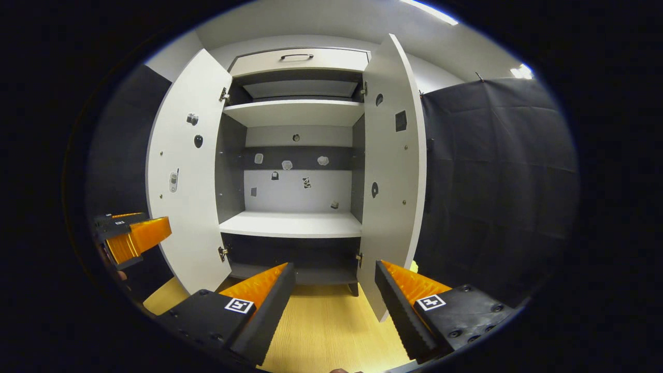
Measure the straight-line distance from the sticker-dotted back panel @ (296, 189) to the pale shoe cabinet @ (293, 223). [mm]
I'd say 213mm.
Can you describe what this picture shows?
A fisheye view shows a pale cabinet with both doors open and its shelves apparently empty, with stickers on the doors and back panel, dark curtains at the sides, and black-and-orange gripper fingers in the foreground.
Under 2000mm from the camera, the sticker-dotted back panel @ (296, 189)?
Yes.
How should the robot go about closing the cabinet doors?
Push each door gently inward from near its free edge, keeping the grippers clear of the hinges and the closing gap.
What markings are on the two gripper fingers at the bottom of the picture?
Each has a small square black-and-white marker near the base of its orange part.
